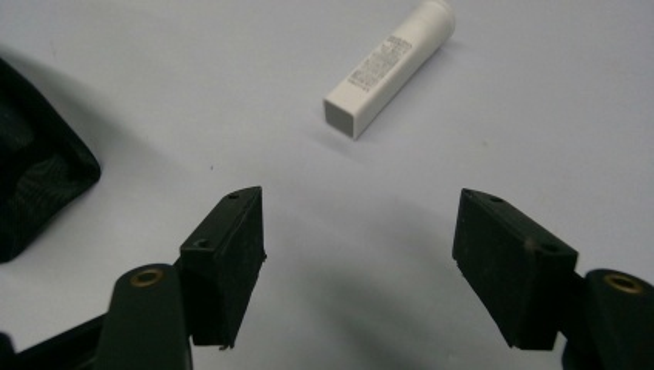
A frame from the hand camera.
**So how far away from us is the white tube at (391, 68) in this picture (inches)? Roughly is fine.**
6 in

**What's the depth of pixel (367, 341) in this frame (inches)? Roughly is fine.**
5 in

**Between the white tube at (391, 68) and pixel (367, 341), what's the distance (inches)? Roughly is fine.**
5 in

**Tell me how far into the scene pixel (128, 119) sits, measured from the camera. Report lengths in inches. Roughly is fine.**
7 in

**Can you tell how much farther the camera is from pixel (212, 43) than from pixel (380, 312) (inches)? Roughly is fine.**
3 in

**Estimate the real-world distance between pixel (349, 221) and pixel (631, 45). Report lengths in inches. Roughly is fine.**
8 in

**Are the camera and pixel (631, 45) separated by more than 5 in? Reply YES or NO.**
YES

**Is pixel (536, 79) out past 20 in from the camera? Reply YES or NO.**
NO

